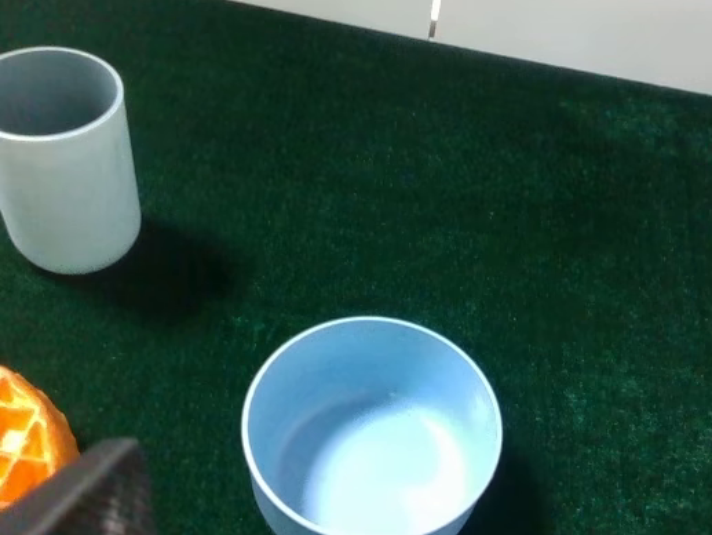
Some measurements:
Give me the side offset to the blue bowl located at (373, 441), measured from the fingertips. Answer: Left: 3.6 centimetres
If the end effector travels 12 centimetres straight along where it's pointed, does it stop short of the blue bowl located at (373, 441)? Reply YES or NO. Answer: YES
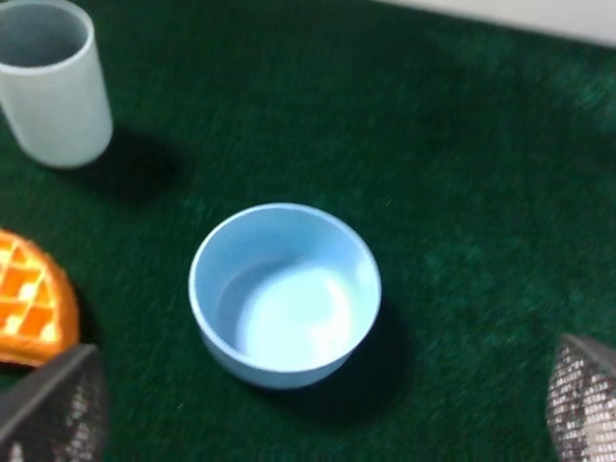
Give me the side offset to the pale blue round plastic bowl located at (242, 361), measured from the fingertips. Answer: Left: 3.9 centimetres
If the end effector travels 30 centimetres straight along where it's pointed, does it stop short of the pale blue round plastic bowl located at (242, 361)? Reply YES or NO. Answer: NO
